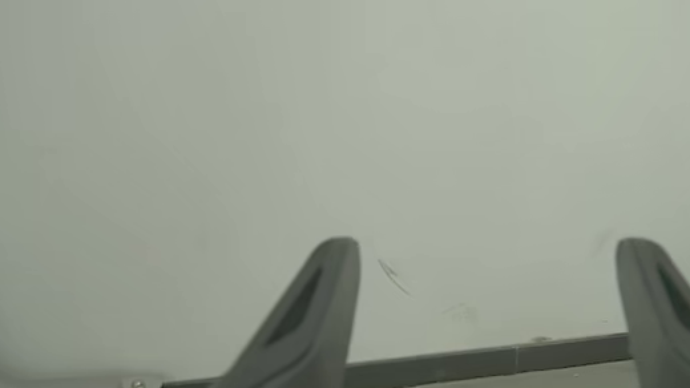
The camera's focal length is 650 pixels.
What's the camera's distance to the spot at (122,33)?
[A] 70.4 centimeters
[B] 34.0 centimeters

[A] 70.4 centimeters

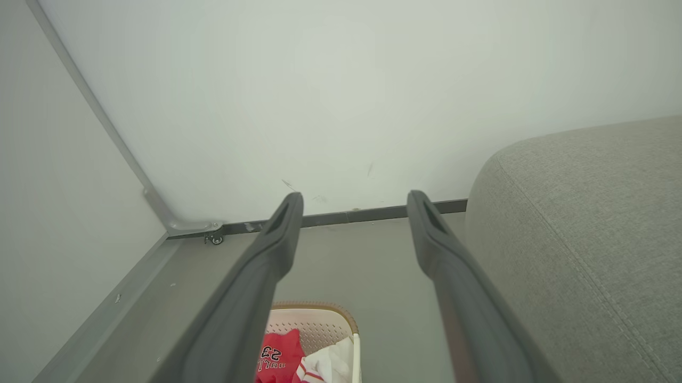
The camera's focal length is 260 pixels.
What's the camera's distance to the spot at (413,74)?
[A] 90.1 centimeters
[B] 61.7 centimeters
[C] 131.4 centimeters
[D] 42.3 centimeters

[B] 61.7 centimeters

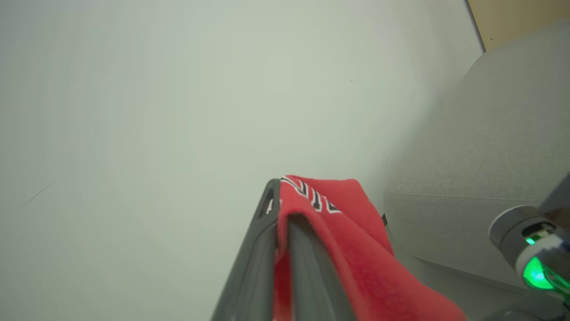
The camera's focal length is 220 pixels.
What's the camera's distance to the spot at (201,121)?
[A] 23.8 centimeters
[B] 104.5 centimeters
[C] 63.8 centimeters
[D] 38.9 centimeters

[C] 63.8 centimeters

